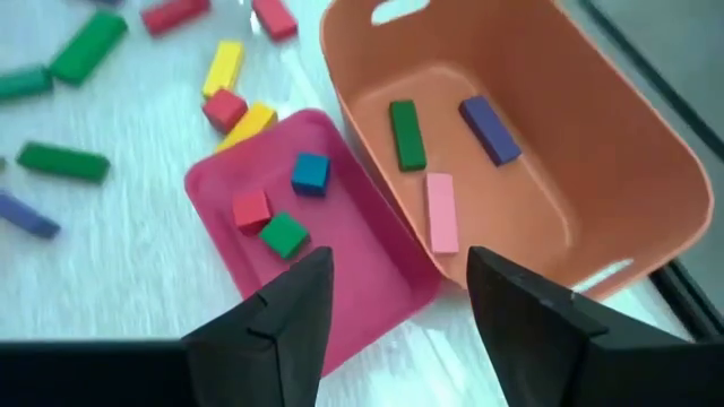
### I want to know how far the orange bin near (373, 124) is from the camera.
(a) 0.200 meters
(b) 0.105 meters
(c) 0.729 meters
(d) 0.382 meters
(d)

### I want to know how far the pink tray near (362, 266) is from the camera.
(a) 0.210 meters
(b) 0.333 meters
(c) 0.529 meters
(b)

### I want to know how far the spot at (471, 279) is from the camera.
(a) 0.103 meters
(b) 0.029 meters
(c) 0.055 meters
(a)

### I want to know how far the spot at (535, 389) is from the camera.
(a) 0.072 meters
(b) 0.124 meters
(a)

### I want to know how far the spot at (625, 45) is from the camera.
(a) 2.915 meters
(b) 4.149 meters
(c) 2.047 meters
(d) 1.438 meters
(d)

